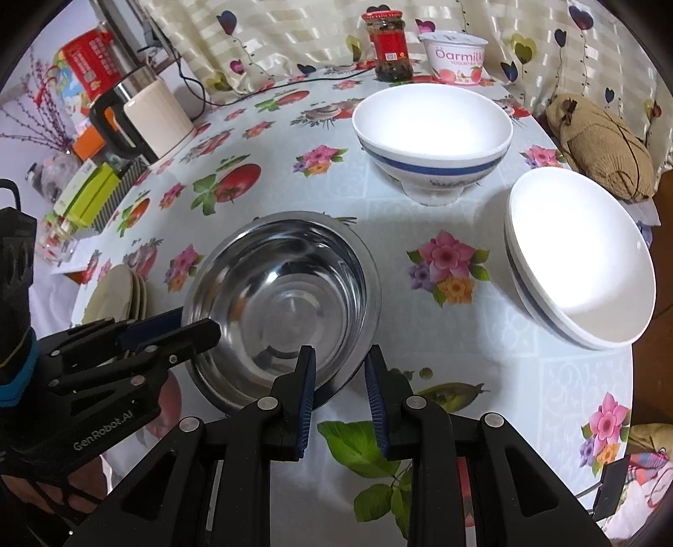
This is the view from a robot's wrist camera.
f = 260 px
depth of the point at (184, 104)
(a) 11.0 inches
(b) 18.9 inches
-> b
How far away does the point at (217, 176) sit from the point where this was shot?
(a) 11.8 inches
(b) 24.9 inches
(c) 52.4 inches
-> a
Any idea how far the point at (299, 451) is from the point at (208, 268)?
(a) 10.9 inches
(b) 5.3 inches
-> b
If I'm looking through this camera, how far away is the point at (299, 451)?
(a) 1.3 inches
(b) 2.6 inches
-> b
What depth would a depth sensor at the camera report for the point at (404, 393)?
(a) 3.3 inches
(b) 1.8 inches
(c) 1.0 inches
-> a
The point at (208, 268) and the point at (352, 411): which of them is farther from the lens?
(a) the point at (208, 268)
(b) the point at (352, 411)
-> a
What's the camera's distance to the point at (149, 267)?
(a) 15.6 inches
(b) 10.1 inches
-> b
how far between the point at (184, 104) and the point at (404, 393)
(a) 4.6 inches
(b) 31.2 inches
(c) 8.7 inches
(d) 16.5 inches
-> b
